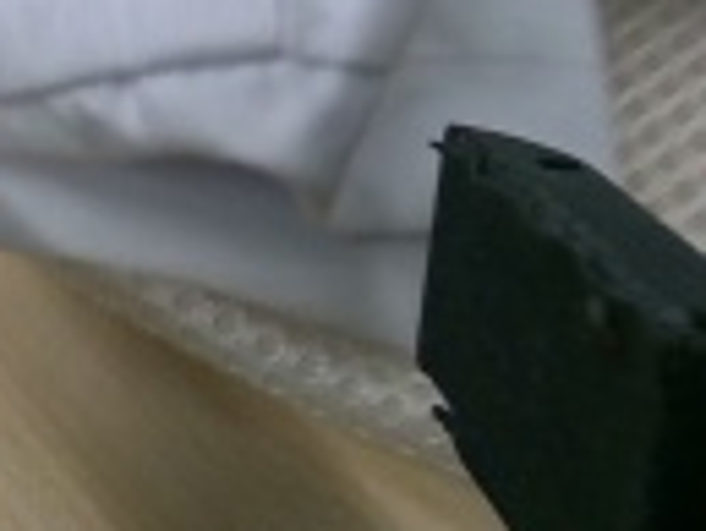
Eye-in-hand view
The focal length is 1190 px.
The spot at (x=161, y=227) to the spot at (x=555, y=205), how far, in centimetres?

3.9 cm

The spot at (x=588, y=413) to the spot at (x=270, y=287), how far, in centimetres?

4.1 cm

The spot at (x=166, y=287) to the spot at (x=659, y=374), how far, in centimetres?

5.6 cm

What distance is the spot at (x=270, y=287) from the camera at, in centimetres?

11.3 cm

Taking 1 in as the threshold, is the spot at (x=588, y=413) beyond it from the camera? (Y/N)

Y

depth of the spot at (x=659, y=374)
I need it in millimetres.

72 mm

